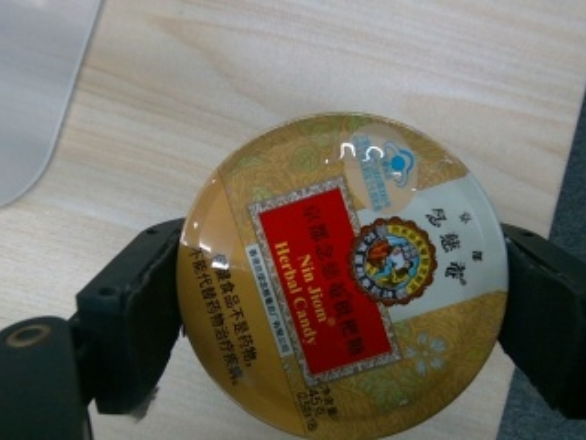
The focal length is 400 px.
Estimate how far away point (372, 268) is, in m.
0.078
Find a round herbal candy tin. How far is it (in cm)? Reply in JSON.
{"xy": [343, 279], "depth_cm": 7.8}
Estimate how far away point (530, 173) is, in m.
0.132
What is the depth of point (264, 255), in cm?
7.8
